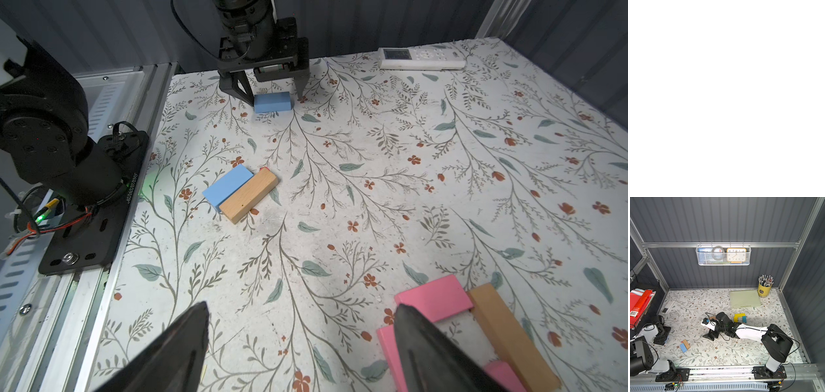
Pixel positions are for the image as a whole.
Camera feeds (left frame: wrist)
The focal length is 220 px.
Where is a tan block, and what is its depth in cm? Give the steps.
Pixel: (502, 332)
Endpoints: (496, 352), (525, 331)
Size in pixels = √((525 − 496)² + (352 − 331)²) = 36 px
True size ≈ 3.0 cm
Depth = focal length × true size / size in pixels = 220 × 3.0 / 36 = 18.3 cm
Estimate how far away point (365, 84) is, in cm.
40.9
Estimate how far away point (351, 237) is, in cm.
25.0
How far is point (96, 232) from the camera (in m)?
0.250
